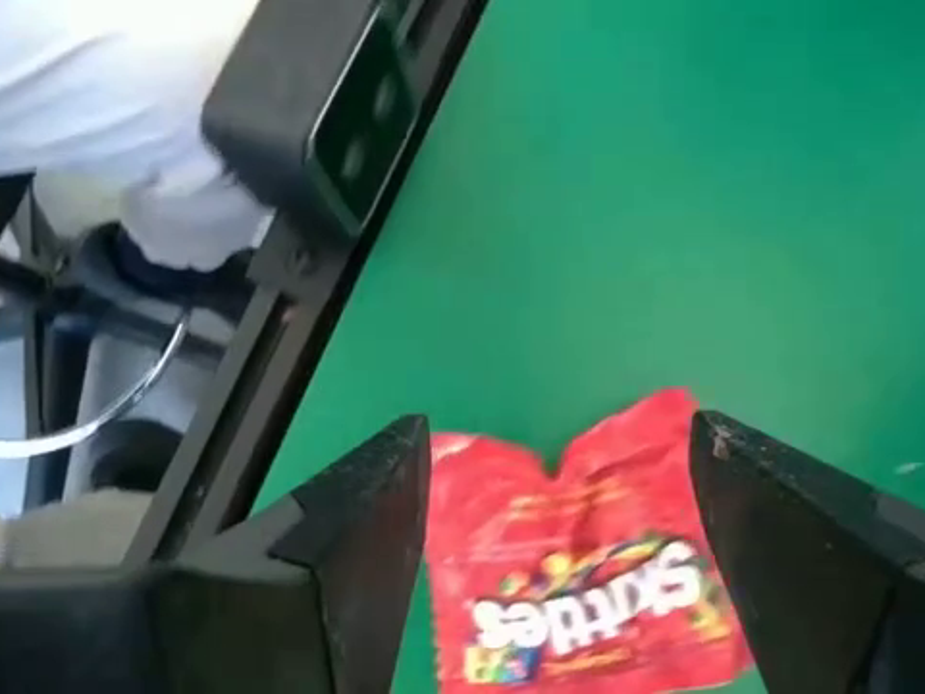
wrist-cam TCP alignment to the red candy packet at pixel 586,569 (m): right: 0.011 / down: 0.049
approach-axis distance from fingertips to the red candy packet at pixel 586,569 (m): 0.027
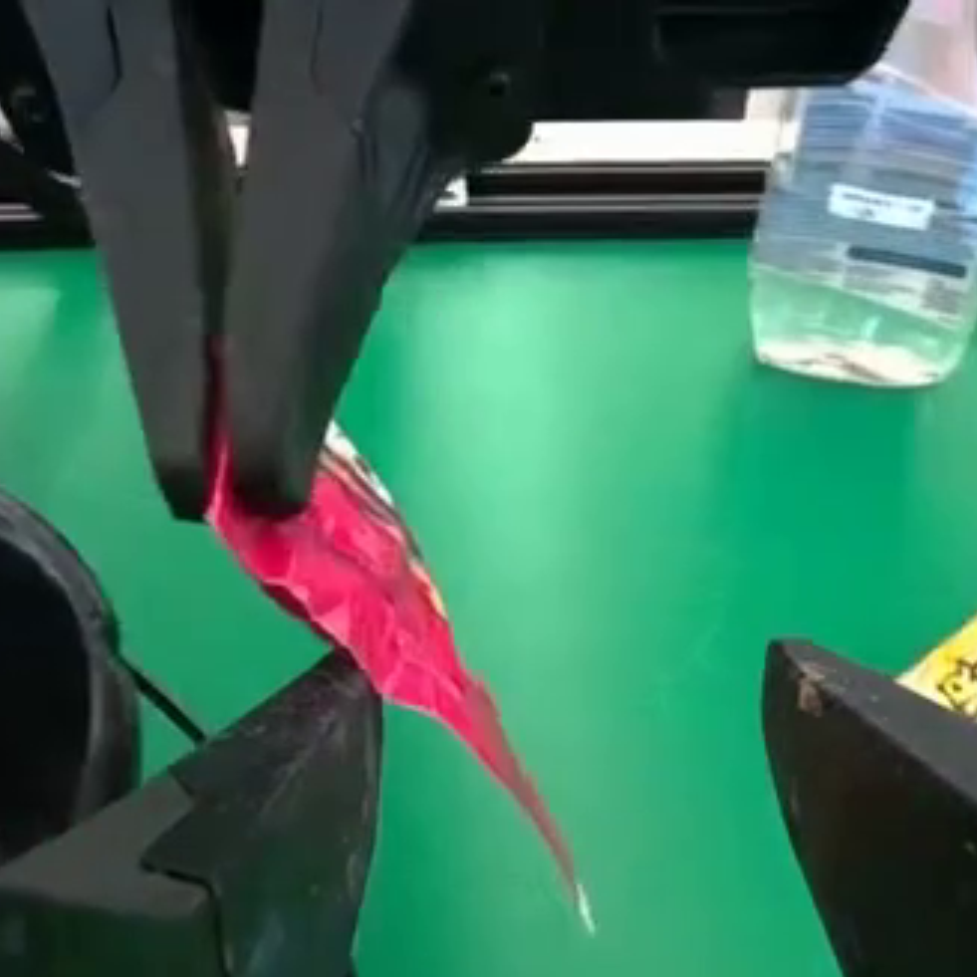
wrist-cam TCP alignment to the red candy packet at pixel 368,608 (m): left: 0.022 / up: 0.011
